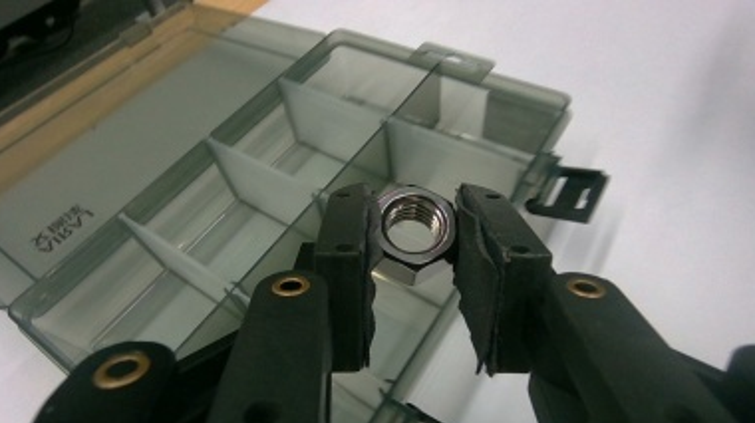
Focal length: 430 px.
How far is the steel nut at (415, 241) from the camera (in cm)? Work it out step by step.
Real size: about 2.2 cm
Edge pixels: (415, 283), (417, 187)
Size in pixels = sqrt((417 - 415)^2 + (283 - 187)^2) = 96 px
Depth = focal length * real size / size in pixels = 430 * 2.2 / 96 = 9.9 cm
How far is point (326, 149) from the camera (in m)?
0.235
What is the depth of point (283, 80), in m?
0.209
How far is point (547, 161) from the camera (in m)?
0.176
